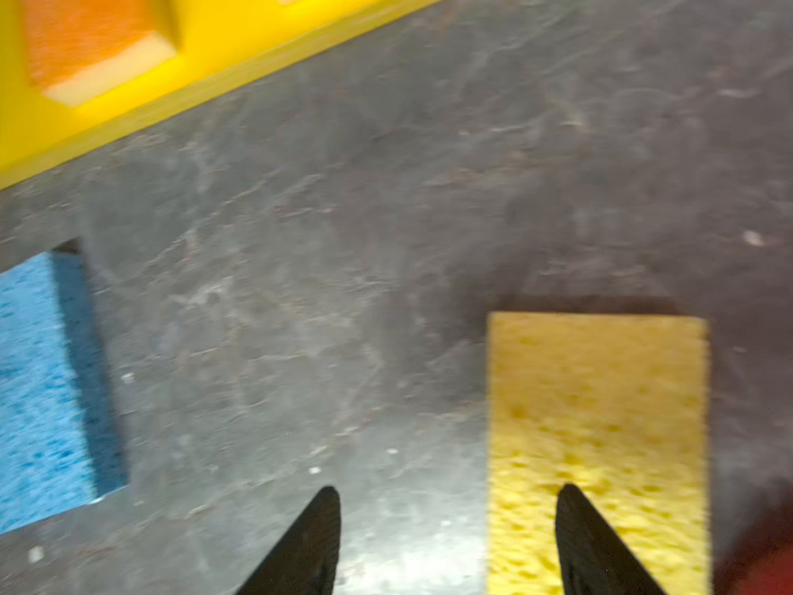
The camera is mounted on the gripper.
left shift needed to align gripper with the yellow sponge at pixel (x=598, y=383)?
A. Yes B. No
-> B.
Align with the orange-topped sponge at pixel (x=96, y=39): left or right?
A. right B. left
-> B.
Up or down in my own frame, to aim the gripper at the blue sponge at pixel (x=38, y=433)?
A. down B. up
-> A.
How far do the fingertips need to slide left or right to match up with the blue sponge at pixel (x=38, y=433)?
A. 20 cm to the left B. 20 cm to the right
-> A.
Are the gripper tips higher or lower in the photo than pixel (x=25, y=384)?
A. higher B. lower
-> B.
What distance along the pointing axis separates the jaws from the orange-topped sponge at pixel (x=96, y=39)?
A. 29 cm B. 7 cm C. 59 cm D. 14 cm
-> D.
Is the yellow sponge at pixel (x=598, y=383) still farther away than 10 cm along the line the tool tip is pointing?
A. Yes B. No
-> B.
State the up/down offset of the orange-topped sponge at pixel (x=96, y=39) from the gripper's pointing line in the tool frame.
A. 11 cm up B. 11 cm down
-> A.
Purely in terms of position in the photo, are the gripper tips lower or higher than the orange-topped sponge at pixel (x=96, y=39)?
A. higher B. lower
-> B.
